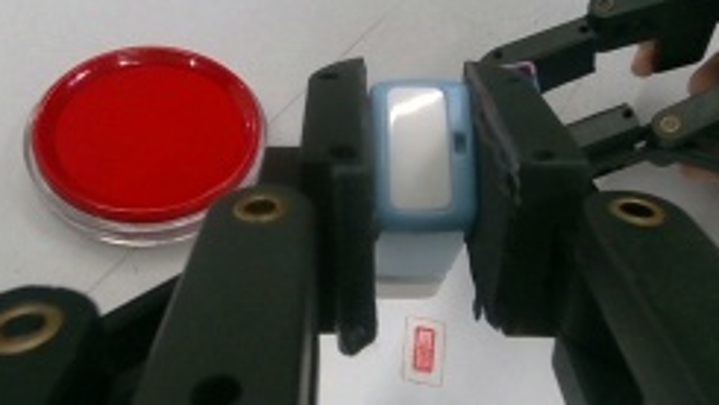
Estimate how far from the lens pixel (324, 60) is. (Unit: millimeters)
271 mm

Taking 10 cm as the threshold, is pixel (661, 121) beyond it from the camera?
Yes

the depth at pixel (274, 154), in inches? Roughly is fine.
4 in

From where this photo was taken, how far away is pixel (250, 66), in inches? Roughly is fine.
10 in

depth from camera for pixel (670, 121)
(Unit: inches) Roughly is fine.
7 in

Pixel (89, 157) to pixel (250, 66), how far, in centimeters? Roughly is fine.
8 cm

